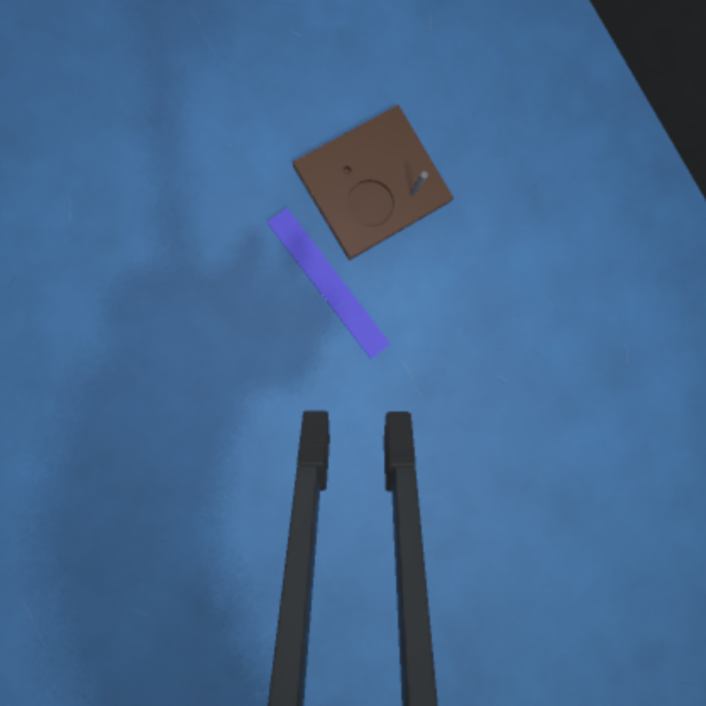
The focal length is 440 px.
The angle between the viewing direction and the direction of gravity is 5 degrees.
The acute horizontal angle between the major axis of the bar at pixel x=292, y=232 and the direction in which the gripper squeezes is 52 degrees.
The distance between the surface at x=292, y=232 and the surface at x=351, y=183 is 0.054 metres.
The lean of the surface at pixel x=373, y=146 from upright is 90 degrees.
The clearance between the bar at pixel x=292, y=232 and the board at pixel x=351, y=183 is 0.013 metres.
